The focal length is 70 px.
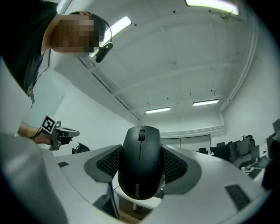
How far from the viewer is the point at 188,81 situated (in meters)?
2.10

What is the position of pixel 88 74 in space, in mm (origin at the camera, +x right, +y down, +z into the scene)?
(-2137, -1501, 2025)

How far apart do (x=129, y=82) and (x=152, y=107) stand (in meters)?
1.83

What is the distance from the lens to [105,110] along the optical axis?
2.58 meters

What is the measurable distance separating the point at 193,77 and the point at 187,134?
8.991ft

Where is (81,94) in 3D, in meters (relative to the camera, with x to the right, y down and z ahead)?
(-2.045, -0.589, 1.774)

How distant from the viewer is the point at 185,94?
2.60m

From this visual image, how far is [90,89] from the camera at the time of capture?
2083mm

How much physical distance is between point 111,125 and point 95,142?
3.201ft

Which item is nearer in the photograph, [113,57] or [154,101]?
[113,57]

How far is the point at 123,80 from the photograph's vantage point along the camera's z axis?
8.296 feet

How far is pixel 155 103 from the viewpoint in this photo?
345.1 centimetres

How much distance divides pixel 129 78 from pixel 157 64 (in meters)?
1.17

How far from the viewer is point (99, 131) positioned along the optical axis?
2.11m

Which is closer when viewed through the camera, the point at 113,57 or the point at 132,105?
the point at 113,57

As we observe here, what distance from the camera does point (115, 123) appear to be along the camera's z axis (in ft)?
9.46

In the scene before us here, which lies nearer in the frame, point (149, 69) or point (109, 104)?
point (149, 69)
